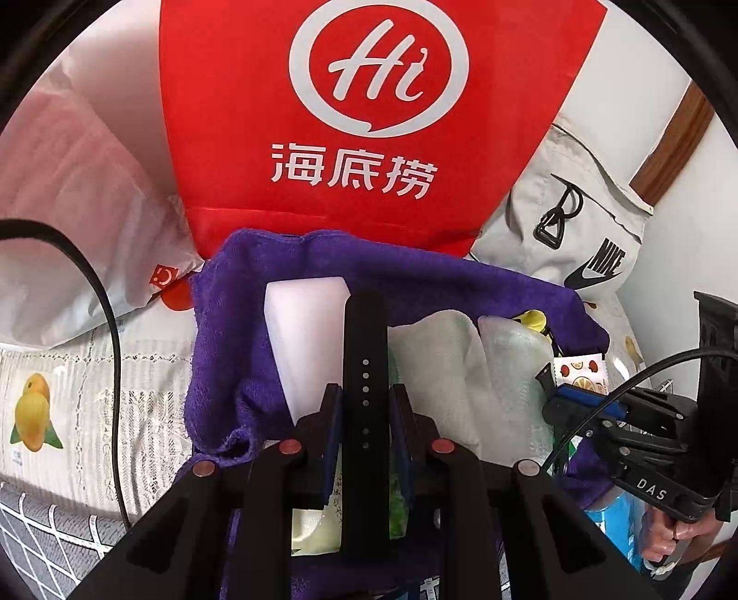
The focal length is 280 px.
What's the z-distance of the purple towel near (231, 323) from the camera, in metres? No need to be exact.
Answer:
0.15
Tell me if the white foam block near (305, 333) is nearer to the camera than 0.28 metres.
Answer:
Yes
Which is nearer to the camera, would you say: the point at (450, 205) or the point at (313, 176)?
Answer:
point at (313, 176)
Could you tell me how far apart the point at (450, 205) and the point at (140, 459) really are, in metres? No need to be exact.
Answer:
0.26
Give the depth of the point at (485, 449) relative to the camera. (in metres) No need to be exact.
Answer:
0.13
What's the distance to the point at (153, 154) from the camera position, in metres? No need to be exact.
Answer:
0.12
what depth is the point at (497, 434) at
(in metres) No need to be exact.
Answer:
0.13
For the log: distance between the point at (497, 434) and the purple towel near (231, 323), in metres? No need to be exact.
Answer:
0.16
